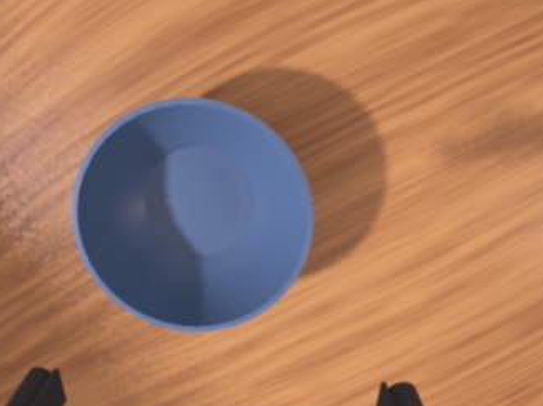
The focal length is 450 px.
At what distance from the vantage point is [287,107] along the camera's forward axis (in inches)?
8.87

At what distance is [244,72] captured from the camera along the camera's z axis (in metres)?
0.22

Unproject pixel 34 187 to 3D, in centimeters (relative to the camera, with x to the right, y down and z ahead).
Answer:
(-13.5, -1.2, 23.2)

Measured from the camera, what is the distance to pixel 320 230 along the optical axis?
0.797ft

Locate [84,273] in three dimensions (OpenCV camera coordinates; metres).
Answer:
(-0.111, 0.040, 0.247)

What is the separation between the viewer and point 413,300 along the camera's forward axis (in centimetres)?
25.6

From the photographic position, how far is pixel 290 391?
27.2 cm

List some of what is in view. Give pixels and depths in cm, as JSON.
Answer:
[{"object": "bowl", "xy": [192, 213], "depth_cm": 23.5}]

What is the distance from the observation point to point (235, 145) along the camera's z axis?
22.0 cm

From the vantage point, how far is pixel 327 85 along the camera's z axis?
0.731ft

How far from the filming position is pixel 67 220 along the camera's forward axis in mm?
238
